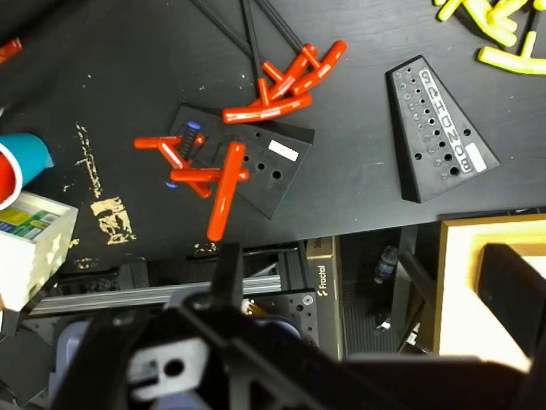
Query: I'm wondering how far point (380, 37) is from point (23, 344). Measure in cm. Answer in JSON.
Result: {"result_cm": 69.2}
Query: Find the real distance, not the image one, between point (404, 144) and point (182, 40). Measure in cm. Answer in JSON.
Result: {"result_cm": 35.3}
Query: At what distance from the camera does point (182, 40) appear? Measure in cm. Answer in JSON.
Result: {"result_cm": 61.8}
